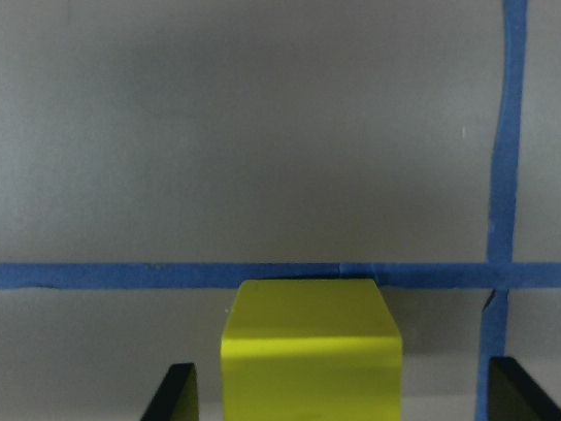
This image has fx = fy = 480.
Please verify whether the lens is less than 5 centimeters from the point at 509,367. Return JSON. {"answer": false}
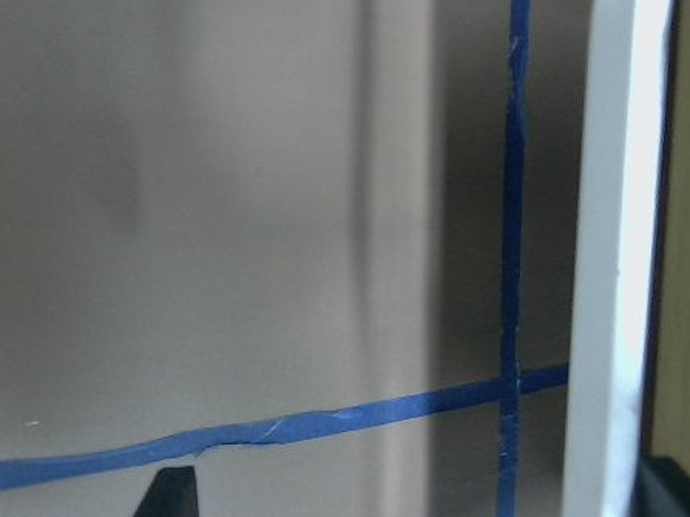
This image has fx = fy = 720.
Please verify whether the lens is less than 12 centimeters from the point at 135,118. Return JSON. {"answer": false}
